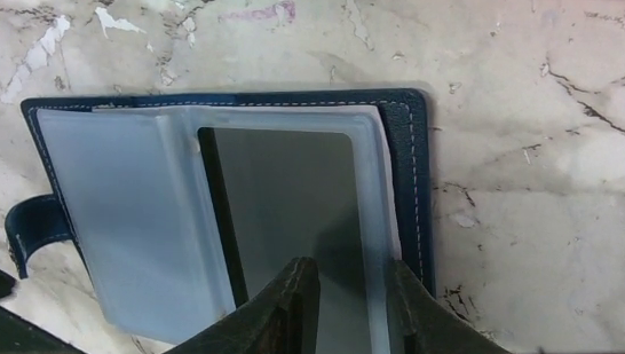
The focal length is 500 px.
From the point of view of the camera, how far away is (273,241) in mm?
163

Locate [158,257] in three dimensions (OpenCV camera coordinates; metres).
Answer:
(-0.057, 0.030, 0.191)

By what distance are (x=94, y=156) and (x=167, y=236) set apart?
38 mm

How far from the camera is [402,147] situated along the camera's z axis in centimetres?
13.4

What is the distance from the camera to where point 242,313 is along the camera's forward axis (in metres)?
0.100

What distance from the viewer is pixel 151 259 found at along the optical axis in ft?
0.635

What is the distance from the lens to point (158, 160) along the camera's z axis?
17.1 cm

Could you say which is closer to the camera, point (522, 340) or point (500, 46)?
point (500, 46)

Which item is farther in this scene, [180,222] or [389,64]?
[180,222]

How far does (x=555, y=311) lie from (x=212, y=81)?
12.5 centimetres

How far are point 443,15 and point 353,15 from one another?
24mm

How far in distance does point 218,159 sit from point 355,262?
5.4 centimetres

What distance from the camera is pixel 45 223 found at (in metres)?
0.208

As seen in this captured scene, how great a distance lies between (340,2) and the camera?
0.133 m

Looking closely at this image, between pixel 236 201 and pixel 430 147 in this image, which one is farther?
pixel 236 201

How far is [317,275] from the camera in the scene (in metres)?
0.152

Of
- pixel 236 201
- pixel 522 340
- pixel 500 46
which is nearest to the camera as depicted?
pixel 500 46

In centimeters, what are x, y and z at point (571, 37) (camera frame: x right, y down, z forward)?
(5.9, -3.2, 10.8)

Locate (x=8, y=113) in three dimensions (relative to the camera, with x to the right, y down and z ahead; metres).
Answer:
(-0.124, -0.025, 0.220)

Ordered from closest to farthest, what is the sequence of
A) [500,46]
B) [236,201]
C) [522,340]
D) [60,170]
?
[500,46] < [522,340] < [236,201] < [60,170]

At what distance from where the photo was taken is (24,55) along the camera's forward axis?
202 millimetres

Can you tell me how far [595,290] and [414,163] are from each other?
60 millimetres

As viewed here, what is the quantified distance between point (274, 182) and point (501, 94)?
0.071 m
